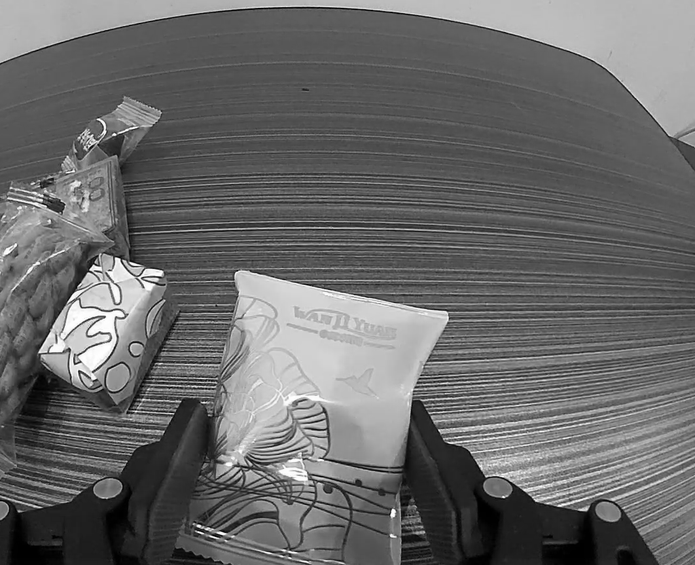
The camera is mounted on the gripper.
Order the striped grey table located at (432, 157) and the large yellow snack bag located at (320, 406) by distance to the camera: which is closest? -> The large yellow snack bag is closer to the camera.
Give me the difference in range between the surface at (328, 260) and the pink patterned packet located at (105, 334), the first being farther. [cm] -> Approximately 5.7 cm.
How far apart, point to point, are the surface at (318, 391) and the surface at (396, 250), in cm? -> They're about 8.5 cm apart.
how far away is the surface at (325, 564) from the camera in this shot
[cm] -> Approximately 8.5 cm.
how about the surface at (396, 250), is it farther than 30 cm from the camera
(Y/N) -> N
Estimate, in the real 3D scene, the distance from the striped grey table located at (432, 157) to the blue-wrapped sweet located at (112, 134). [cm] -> Around 16.7 cm, point to point.
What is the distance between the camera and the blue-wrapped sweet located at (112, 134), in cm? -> 16.4 cm or so.
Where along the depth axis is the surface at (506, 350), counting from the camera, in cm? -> It's roughly 14.7 cm from the lens.
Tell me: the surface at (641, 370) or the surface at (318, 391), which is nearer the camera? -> The surface at (318, 391), by the look of it.
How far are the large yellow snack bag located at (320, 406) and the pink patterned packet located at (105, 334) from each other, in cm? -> The distance is about 6.8 cm.
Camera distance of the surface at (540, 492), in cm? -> Roughly 11.6 cm from the viewpoint.
